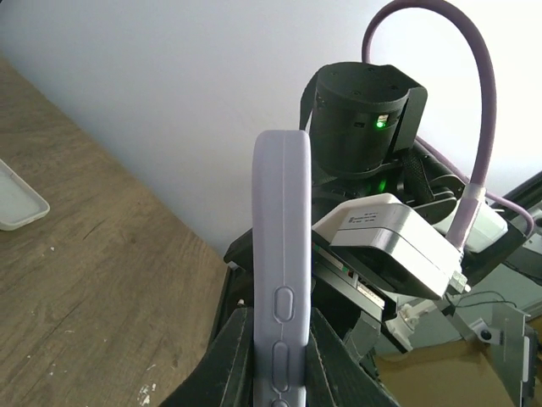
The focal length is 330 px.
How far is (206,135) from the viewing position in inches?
27.98

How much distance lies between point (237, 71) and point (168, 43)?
143 millimetres

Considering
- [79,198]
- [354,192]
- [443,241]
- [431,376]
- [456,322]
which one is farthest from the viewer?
[431,376]

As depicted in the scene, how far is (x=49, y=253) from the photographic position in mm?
414

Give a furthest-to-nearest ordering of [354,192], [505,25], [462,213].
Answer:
[505,25] → [354,192] → [462,213]

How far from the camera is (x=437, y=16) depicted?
1.996 ft

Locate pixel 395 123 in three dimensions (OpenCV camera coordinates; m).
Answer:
(0.076, -0.053, 0.209)

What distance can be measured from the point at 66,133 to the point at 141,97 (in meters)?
0.16

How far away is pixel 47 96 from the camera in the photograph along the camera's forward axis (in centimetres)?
68.1

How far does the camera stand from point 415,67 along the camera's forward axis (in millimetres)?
643

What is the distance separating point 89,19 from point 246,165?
0.41m

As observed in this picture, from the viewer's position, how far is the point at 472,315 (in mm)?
872

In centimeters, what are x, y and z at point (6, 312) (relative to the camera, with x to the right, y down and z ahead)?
(-27.2, 10.8, 33.3)

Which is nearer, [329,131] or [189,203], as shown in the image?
[329,131]

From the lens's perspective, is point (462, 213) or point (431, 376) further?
point (431, 376)

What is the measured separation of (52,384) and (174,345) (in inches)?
6.74

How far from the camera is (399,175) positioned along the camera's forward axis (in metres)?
0.26

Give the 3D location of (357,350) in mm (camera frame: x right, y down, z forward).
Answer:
(46, 80, 183)

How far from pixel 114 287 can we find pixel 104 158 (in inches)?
11.81

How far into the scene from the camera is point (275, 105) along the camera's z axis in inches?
27.07

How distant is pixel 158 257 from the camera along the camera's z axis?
1.893ft

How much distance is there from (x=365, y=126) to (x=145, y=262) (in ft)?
1.50

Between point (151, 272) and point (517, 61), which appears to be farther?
point (517, 61)
